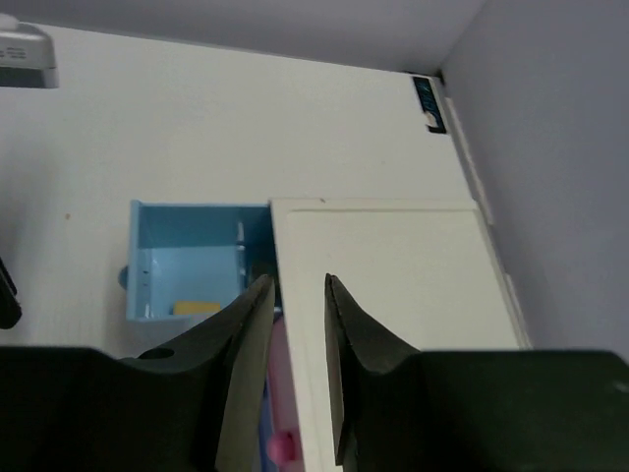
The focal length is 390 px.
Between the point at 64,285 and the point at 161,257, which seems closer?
the point at 161,257

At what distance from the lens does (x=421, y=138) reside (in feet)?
1.824

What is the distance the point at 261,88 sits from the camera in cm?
50.5

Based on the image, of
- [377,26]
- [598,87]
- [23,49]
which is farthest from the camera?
[377,26]

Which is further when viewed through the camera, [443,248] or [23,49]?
[443,248]

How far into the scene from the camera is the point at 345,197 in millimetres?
474

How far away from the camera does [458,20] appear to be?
58.3 centimetres

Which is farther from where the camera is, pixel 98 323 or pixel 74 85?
pixel 74 85

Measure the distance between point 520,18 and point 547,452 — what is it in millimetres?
622

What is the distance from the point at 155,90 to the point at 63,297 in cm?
25.9

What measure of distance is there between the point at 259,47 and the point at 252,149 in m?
0.216

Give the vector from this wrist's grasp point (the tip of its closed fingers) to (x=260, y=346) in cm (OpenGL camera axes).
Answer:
(-1.0, -1.5, 3.2)

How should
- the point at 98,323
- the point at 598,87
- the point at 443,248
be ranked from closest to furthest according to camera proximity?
1. the point at 443,248
2. the point at 98,323
3. the point at 598,87

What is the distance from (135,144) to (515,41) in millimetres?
504

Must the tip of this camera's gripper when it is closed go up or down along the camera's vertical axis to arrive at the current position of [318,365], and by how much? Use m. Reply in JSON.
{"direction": "down", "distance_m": 0.055}

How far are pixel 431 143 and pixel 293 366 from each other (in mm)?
442

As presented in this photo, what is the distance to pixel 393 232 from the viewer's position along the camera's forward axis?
27.6cm

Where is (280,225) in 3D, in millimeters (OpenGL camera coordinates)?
(-22, 11, -250)

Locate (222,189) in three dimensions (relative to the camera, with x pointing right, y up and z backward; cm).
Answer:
(-10.3, 5.9, -42.9)

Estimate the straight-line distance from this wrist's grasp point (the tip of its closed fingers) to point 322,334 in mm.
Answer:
91

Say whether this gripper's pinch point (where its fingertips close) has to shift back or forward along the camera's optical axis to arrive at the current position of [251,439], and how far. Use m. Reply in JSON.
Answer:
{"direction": "back", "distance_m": 0.047}

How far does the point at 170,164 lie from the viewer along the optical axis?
0.423m

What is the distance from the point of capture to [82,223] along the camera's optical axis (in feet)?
1.215

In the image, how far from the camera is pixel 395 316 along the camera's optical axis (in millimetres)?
250

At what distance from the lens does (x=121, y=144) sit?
16.35 inches

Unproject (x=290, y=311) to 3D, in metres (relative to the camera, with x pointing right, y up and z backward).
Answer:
(-0.015, -0.041, -0.231)

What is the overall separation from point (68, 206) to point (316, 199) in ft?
0.868
